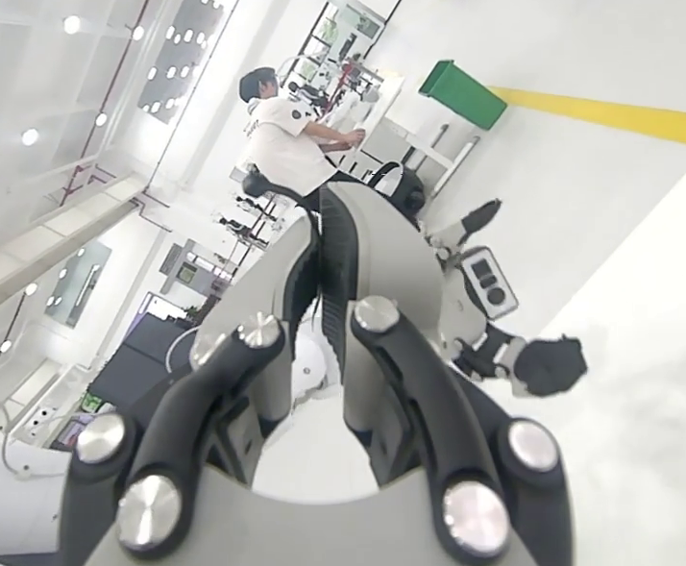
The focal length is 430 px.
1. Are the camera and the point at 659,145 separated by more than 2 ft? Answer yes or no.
Yes.
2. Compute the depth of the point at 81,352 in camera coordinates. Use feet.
19.4 ft.
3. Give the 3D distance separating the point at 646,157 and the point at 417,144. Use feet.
5.3 ft.
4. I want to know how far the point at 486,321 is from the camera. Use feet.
1.1 ft.
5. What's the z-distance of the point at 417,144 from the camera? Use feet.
9.4 ft.
